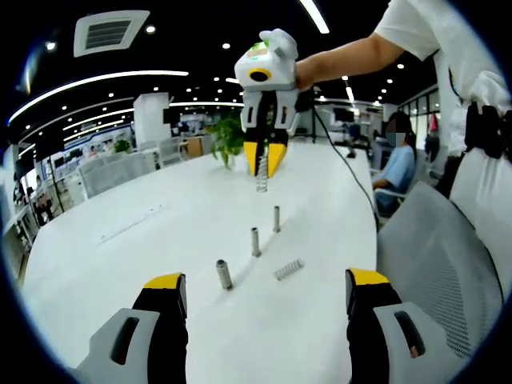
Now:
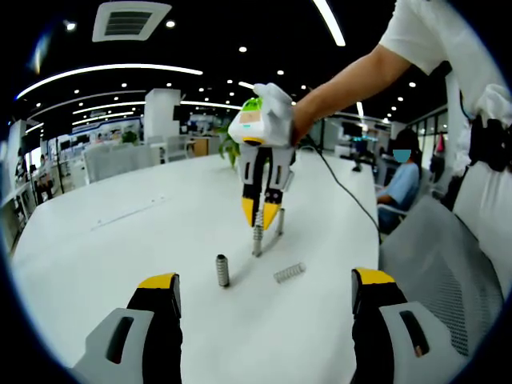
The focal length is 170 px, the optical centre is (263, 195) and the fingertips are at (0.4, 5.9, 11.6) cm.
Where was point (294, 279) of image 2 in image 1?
[294, 275]
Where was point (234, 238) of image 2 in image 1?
[234, 240]
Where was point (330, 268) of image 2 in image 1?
[327, 262]
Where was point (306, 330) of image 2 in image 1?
[306, 325]
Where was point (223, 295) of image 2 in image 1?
[226, 298]
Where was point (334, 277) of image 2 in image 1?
[331, 270]
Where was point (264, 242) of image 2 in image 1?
[262, 241]
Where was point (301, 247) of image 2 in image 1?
[299, 242]
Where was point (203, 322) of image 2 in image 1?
[210, 325]
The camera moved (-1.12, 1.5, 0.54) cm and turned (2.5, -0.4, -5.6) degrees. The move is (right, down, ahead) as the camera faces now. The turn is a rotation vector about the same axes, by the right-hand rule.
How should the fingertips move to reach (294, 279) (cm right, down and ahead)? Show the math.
Match in image 1: (294, 275)
Lens distortion: small
With the camera's turn undone = (294, 275) rotated by (-2.5, 0.4, 5.6) degrees = (287, 287)
Shift in y = 287 - 279 = 8 px, too small to triangulate
Depth by eye: about 23.7 cm
Right of the camera: about 4.9 cm
Down from the camera: about 13.0 cm
From the fingertips = (right, down, depth) - fingertips = (4.9, 13.0, 23.7) - (0.4, 5.9, 11.6) = (4.5, 7.1, 12.1) cm
If I closed now, would that point be between the fingertips? no
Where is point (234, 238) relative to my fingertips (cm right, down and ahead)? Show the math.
Match in image 1: (234, 240)
Lens distortion: small
With the camera's turn undone = (234, 240) rotated by (-2.5, 0.4, 5.6) degrees = (230, 245)
Shift in y = 245 - 238 = 7 px, too small to triangulate
Depth by eye: about 33.2 cm
Right of the camera: about -5.7 cm
Down from the camera: about 8.8 cm
From the fingertips = (right, down, depth) - fingertips = (-5.7, 8.8, 33.2) - (0.4, 5.9, 11.6) = (-6.1, 2.9, 21.6) cm
If I closed now, would that point be between the fingertips? no
